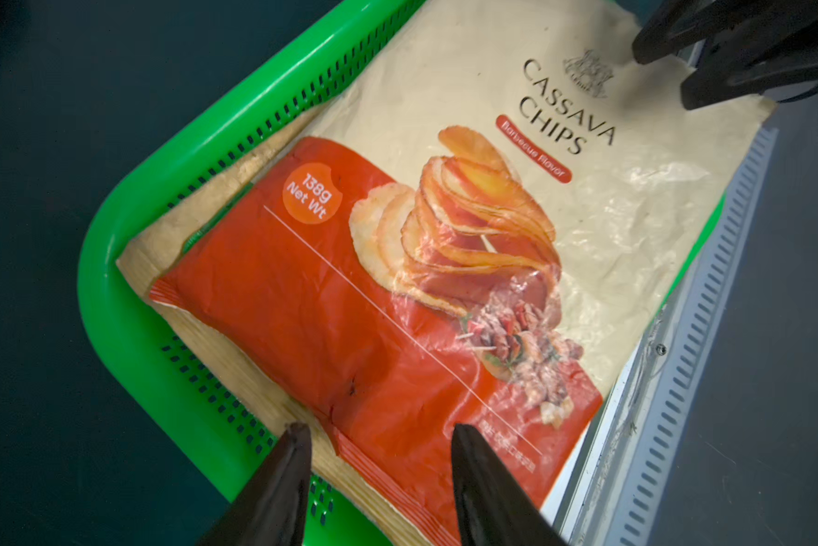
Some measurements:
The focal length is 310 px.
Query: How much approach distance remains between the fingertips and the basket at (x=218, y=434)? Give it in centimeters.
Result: 4.1 centimeters
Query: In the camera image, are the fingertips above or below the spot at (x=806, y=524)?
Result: Above
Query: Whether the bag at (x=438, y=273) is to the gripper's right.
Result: Yes
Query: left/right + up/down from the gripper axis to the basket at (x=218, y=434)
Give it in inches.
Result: Left: 3.2 inches, then down: 2.0 inches
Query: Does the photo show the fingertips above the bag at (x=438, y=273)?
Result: No
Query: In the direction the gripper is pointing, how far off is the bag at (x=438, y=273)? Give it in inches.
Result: 2.6 inches
